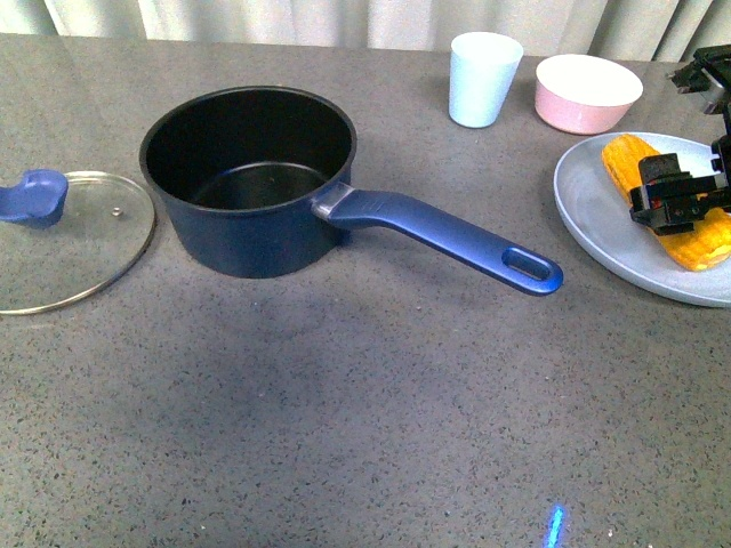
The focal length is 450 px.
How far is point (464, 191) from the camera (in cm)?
46.2
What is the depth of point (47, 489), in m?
0.277
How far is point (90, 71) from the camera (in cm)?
61.4
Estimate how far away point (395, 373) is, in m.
0.330
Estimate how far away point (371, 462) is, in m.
0.290
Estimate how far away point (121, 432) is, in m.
0.300
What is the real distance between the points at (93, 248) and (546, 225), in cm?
42.7
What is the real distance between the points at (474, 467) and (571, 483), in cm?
6.2
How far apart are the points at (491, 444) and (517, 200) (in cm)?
25.9
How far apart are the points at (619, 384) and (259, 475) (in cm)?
26.4
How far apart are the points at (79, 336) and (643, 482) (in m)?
0.415
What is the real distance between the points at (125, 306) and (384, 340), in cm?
21.4
